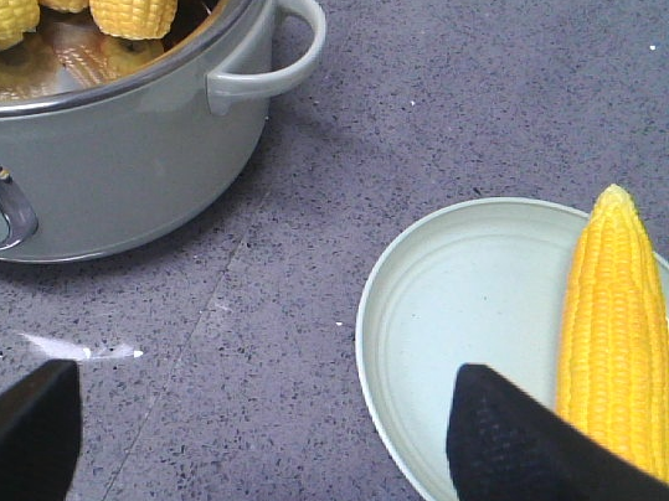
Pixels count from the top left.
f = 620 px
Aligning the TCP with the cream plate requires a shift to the right.
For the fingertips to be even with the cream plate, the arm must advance 22.4 centimeters.
